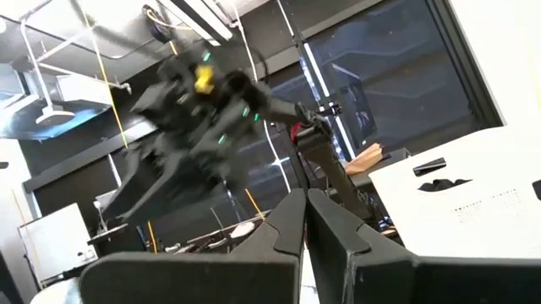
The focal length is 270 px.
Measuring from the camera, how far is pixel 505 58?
70.2 cm

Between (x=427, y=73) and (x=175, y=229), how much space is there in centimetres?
325.1

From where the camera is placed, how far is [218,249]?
6.787ft

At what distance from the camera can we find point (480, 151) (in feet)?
2.004

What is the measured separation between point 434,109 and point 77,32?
3.594 m

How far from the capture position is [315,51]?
299.1 cm

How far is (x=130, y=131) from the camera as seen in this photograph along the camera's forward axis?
10.946 feet

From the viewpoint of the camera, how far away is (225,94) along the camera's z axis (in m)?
0.359

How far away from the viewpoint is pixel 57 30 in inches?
97.20

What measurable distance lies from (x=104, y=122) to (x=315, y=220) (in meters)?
3.929

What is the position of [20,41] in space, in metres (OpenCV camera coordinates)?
(-2.263, -1.013, 2.433)

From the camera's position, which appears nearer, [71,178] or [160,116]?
[160,116]

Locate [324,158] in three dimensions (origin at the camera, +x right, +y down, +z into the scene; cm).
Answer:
(11.7, 0.8, 62.6)

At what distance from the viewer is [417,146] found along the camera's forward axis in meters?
2.824

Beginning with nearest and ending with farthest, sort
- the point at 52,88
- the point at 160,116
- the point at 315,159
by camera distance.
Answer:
the point at 160,116 < the point at 315,159 < the point at 52,88

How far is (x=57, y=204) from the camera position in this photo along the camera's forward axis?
3395mm

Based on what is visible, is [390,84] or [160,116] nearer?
[160,116]

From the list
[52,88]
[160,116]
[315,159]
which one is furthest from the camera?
[52,88]

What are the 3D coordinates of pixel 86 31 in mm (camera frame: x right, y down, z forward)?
(-1782, -1176, 2585)

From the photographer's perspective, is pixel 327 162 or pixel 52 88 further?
pixel 52 88

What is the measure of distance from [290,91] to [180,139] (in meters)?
2.854

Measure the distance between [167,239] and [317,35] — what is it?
9.489 ft

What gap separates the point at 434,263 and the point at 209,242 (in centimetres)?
239.5
